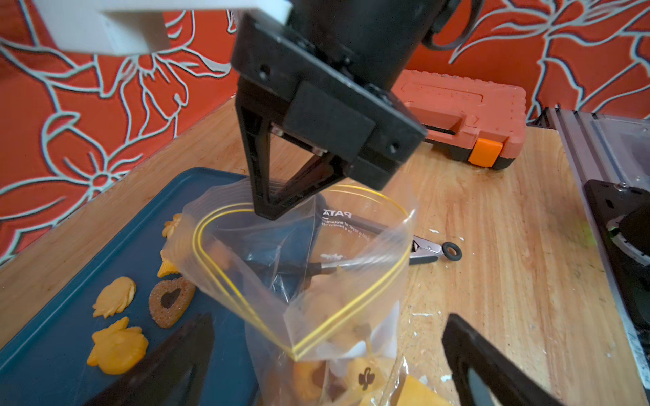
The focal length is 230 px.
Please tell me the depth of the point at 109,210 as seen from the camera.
It's 36.3 cm away.
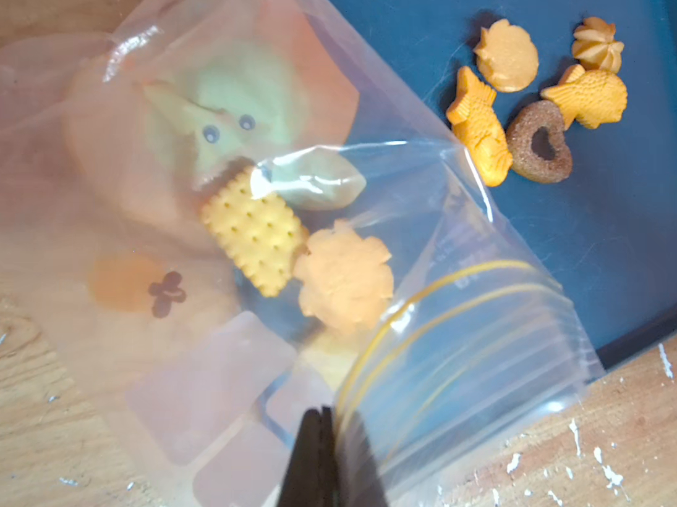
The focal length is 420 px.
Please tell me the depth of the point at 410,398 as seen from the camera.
It's 9.6 cm away.
